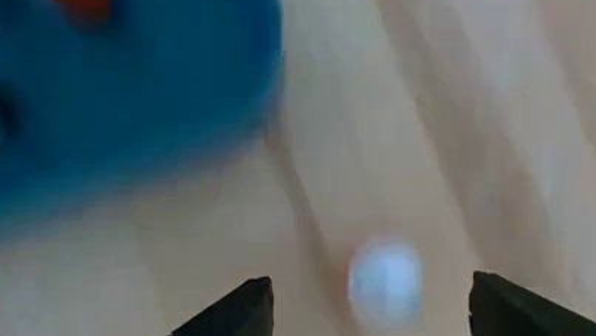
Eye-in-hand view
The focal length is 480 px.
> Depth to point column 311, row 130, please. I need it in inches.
It's 6 in away.
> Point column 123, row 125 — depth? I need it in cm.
15 cm or so.
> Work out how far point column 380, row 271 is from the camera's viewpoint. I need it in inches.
Depth: 6 in.
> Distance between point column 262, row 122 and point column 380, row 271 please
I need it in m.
roughly 0.06 m
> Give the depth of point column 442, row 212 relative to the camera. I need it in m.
Around 0.14 m.
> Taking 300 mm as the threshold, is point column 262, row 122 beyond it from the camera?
No.
